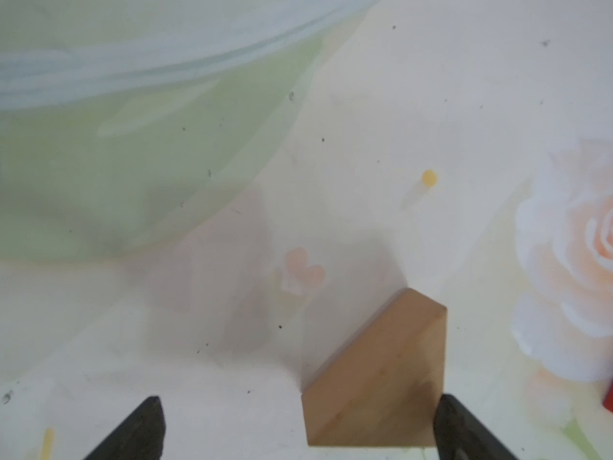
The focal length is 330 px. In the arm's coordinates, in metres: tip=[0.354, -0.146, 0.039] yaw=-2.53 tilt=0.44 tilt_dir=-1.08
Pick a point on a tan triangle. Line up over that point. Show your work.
Tan triangle: pixel (376, 383)
Going straight down, the gripper lands at: (299, 369)
Error right in the picture ≈ 0.023 m
Error up in the picture ≈ 0.006 m (measured parallel to the ground, though from here the point appears below the landing spot)
Picture right, in the arm's axes = (cos(yaw), sin(yaw)) = (cos(-2.53), sin(-2.53)) = (-0.819, -0.574)
Picture up, in the arm's axes = (-sin(yaw), cos(yaw)) = (0.574, -0.819)
Move = error right * picture right + error up * picture up = 0.023 * (-0.819, -0.574) + 0.006 * (0.574, -0.819) = (-0.015, -0.018) m
Target = tip + move = (0.354, -0.146) + (-0.015, -0.018) = (0.339, -0.164) m
Distance to move = sqrt((-0.015)^2 + (-0.018)^2) = 0.023 m
Lined up before moving (within 0.02 m)? 0.023 >= 0.02, so no
